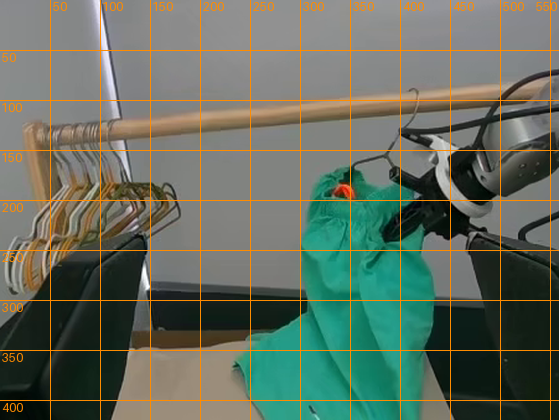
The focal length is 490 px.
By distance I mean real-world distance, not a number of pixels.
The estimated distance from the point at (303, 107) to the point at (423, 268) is 24.4 centimetres.
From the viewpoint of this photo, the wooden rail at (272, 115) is 62.1 centimetres away.
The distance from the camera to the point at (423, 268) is 50.9 centimetres.
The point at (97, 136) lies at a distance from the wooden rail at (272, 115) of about 22.9 centimetres.
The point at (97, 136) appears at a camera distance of 63.0 centimetres.
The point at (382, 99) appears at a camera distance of 59.2 centimetres.
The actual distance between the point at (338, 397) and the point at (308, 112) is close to 33.4 centimetres.
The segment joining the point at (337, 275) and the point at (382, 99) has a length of 21.6 centimetres.
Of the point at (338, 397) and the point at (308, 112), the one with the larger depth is the point at (308, 112).
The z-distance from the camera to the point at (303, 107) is 61.1 centimetres.
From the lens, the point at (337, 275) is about 57.4 centimetres away.
